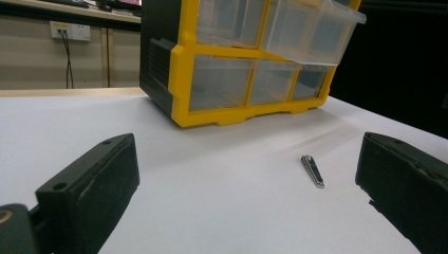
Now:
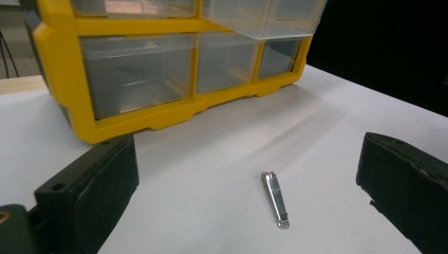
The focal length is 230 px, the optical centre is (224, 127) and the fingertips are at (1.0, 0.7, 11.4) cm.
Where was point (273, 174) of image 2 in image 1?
[310, 157]
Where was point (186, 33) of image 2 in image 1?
[249, 58]
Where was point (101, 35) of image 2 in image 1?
[206, 54]
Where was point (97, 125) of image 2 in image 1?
[188, 114]
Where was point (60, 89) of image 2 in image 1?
[178, 85]
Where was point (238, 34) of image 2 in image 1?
[284, 61]
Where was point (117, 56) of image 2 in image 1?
[210, 68]
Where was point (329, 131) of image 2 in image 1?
[350, 140]
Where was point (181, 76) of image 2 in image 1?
[237, 90]
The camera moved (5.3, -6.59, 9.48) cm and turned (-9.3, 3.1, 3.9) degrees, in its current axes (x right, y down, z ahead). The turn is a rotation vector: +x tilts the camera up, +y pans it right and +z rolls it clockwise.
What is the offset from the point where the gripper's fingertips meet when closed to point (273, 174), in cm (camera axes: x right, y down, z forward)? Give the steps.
Match in image 1: (310, 157)
Lens distortion: small
Corrected for the turn = (310, 157) rotated by (9.3, -3.1, -3.9) degrees = (296, 114)
Disparity in y = 114 - 174 = -60 px
Pixels from centre = 114 - 127 = -13 px
Depth = (focal length × move down - pixels from centre × move ahead) / disparity = (230 × (-6.59) - (-13) × 9.48) / (-60) = (-1515.7 - (-123.24)) / (-60) = -1392.46 / (-60) = 23.2 cm
Right of the camera = (x - centre x) × depth / focal length = (273 - 224) × 23.2 / 230 = 4.9 cm
Down from the camera = (y - centre y) × depth / focal length = (174 - 127) × 23.2 / 230 = 4.7 cm
Offset = (right, down, depth) - fingertips = (4.9, 4.7, 23.2) - (1.0, 0.7, 11.4) = (3.9, 4.0, 11.8) cm
Between the fingers? no
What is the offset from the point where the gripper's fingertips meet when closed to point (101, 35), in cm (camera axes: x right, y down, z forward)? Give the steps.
Match in image 1: (206, 54)
Lens distortion: small
Corrected for the turn = (206, 54) rotated by (9.3, -3.1, -3.9) degrees = (185, 12)
Disparity in x = 185 - 101 = 84 px
Pixels from centre = 185 - 224 = -39 px
Depth = (focal length × move right - pixels from centre × move ahead) / disparity = (230 × 5.3 - (-39) × 9.48) / 84 = (1219 - (-369.72)) / 84 = 1588.72 / 84 = 18.9 cm
Right of the camera = (x - centre x) × depth / focal length = (101 - 224) × 18.9 / 230 = -10.1 cm
Down from the camera = (y - centre y) × depth / focal length = (35 - 127) × 18.9 / 230 = -7.6 cm
Offset = (right, down, depth) - fingertips = (-10.1, -7.6, 18.9) - (1.0, 0.7, 11.4) = (-11.1, -8.3, 7.5) cm
Between the fingers? no
